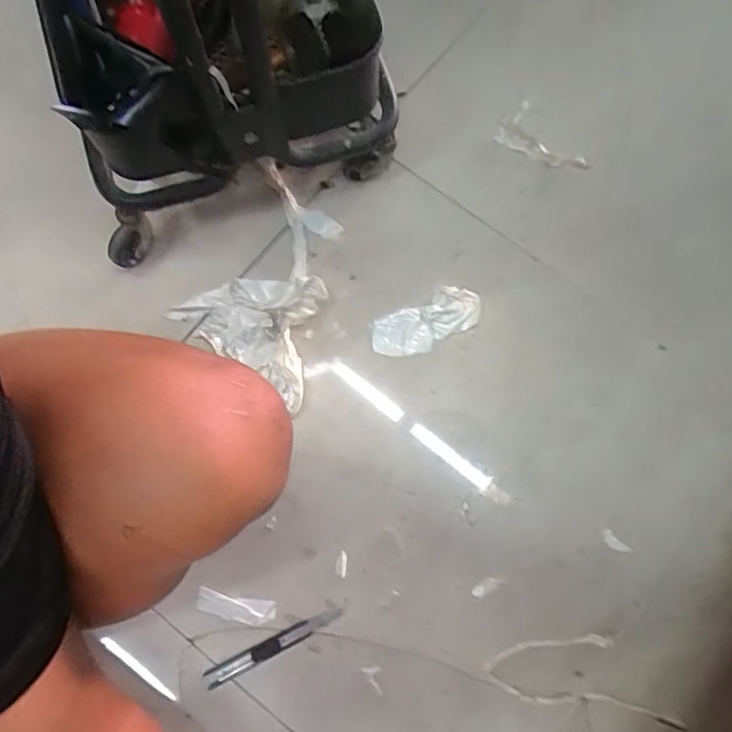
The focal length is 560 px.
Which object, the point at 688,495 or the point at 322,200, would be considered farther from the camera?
the point at 322,200

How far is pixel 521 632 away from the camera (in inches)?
23.81

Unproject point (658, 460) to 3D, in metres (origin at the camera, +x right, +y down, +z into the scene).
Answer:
(0.335, 0.108, 0.639)

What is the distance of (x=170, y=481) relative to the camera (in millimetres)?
255

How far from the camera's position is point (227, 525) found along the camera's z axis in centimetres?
27.6

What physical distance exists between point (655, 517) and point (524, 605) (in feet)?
0.581

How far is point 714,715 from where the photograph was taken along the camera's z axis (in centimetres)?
58.7

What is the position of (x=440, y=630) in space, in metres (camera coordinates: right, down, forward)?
(0.081, 0.286, 0.604)

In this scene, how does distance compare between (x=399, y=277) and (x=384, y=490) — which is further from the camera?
(x=399, y=277)

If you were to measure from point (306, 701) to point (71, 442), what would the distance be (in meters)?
0.471

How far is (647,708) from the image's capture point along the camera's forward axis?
58.8 cm

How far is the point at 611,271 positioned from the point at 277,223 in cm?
42.7

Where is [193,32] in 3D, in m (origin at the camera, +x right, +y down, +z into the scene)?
(-0.132, -0.254, 0.426)

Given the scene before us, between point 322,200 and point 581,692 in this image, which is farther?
point 322,200

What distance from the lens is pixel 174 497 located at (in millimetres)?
255

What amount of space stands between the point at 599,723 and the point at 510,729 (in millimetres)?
93

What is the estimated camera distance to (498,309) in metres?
0.689

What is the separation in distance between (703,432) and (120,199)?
0.710m

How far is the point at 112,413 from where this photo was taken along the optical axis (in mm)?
258

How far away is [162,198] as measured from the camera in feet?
2.015

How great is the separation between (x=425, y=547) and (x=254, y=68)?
20.21 inches
